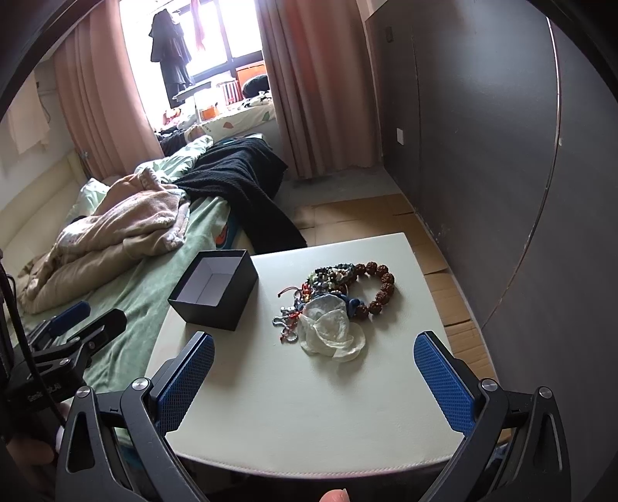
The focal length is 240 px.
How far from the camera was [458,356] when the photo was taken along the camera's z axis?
609mm

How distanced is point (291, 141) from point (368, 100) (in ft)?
1.91

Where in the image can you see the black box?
(216, 304)

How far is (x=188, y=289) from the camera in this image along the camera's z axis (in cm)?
35.7

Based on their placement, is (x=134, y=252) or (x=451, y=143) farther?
(x=451, y=143)

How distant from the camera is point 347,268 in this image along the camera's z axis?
349 mm

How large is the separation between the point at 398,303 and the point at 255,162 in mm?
1024

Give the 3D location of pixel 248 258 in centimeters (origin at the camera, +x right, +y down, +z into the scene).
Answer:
(-10.1, -1.2, 36.2)

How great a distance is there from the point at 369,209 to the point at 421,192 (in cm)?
31.6

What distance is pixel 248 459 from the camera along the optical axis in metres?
0.19

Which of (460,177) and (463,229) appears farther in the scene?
(463,229)

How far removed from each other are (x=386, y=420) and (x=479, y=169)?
69.3cm

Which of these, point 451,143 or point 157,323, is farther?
point 451,143

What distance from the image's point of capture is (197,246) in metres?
0.54

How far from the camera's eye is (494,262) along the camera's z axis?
0.55 metres

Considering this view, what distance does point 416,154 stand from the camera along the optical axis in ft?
3.23

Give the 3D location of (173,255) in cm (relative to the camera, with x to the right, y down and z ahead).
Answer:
(-34.1, -2.5, 51.1)

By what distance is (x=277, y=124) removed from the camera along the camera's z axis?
54.15 inches
